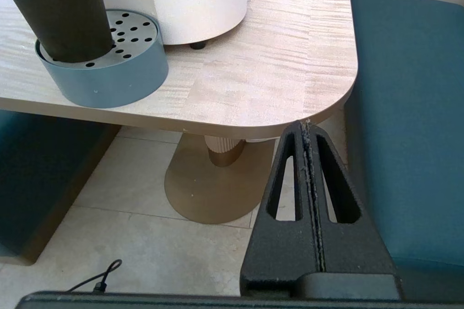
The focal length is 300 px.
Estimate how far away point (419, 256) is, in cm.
48.4
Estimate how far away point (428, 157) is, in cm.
60.9
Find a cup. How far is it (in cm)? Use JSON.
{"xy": [59, 19], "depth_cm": 24.5}
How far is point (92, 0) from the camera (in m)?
0.256
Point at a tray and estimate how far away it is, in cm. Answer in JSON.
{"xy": [114, 77], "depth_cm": 28.1}
